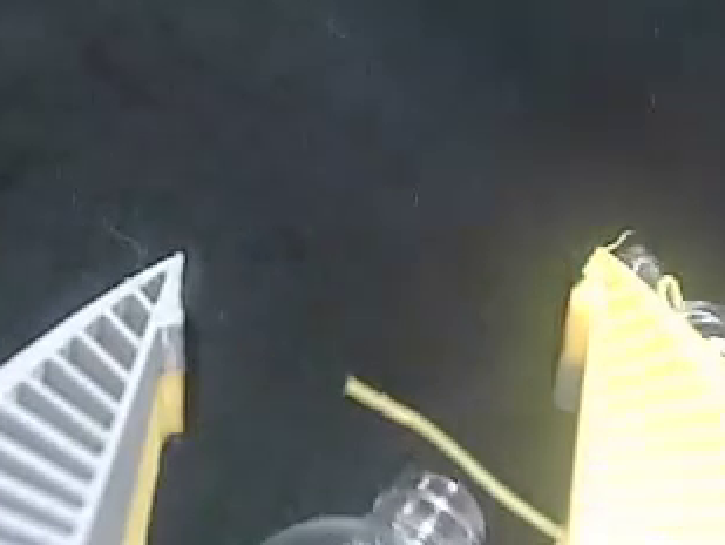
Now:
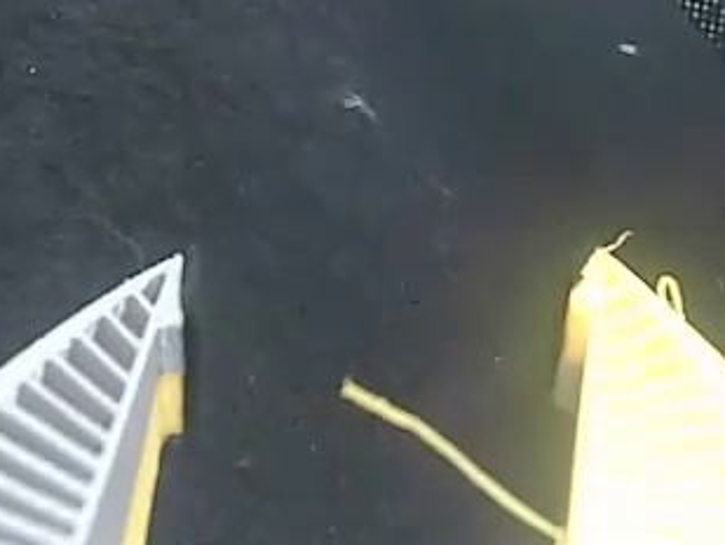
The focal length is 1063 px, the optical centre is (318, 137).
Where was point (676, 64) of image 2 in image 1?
out of view
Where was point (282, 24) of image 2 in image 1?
out of view
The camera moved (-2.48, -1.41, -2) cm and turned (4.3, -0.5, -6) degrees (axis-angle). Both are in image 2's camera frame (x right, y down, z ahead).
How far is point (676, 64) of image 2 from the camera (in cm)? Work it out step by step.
Match in image 1: out of view, so can't triangulate
Depth by eye ≈ 41.9 cm
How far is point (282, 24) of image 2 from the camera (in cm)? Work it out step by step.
Match in image 1: out of view, so can't triangulate
Depth by eye ≈ 29.4 cm
